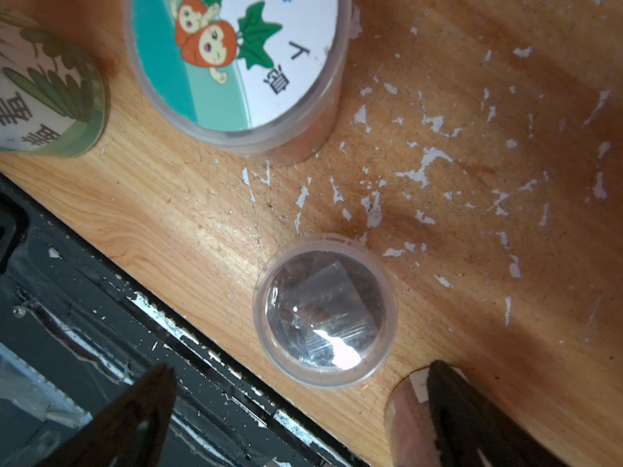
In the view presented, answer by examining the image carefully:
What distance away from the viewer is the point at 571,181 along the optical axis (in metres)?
0.170

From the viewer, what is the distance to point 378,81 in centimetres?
16.9

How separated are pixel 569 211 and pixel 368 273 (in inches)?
5.79

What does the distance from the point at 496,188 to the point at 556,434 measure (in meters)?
0.165

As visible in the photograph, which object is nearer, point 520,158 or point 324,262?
point 324,262

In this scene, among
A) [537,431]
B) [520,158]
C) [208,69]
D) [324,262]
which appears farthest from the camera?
[537,431]

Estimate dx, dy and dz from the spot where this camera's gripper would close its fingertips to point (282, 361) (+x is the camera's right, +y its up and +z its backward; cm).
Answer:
(-1.0, -0.9, -3.1)

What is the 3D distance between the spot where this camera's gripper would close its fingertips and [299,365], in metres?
0.035

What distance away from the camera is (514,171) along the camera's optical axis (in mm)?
171

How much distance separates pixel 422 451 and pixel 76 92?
28.5 centimetres

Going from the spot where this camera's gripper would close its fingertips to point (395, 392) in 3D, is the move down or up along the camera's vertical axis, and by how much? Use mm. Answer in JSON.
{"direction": "down", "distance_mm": 57}

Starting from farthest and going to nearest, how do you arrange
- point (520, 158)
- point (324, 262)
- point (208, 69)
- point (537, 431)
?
1. point (537, 431)
2. point (520, 158)
3. point (324, 262)
4. point (208, 69)

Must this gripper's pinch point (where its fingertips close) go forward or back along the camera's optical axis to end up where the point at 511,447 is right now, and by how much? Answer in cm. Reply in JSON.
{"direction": "back", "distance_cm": 3.3}

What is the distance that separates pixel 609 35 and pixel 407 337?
0.680ft

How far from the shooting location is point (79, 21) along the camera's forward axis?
176 mm

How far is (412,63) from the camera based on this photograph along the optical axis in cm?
16.6

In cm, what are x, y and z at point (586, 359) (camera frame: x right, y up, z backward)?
(18.0, -7.7, -18.3)

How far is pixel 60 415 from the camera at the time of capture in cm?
21.9

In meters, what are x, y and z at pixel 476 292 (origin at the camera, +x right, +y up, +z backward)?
(0.110, -0.037, -0.182)

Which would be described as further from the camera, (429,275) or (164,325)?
(164,325)

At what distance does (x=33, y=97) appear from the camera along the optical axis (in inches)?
5.37

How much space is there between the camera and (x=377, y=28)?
0.542 ft

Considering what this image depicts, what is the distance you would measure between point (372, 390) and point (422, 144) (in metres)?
0.165

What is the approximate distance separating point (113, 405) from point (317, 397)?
0.520 feet

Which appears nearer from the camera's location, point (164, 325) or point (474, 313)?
point (474, 313)

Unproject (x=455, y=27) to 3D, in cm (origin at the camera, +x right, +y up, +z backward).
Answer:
(8.8, 11.8, -16.2)

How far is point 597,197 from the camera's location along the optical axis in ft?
0.558
